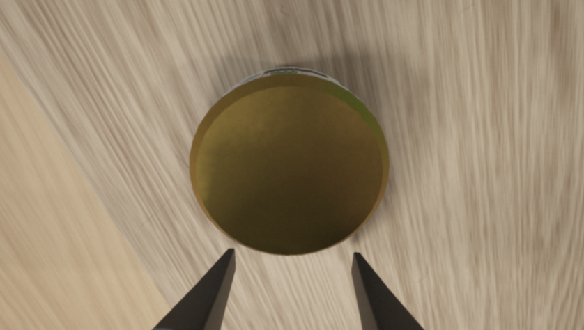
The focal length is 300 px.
Tell me if the can at 289,162 is beyond 7.2 in from the camera.
nope
Estimate the distance that separates the can at 289,162 and point 146,5. [inches] Digits only.
3.6
I'd like the distance from the camera to point 12,291. [inches] Digits only.
7.5
Find the distance between point 548,249 and the camera. [inches] Digits only.
7.2
Which of these two is further from the camera: point 146,5, point 138,201?
point 138,201
Which one's further back, point 113,260 or point 506,106?
point 113,260
Calculate the distance from point 12,291 to point 506,106. [inches] Digits only.
12.2
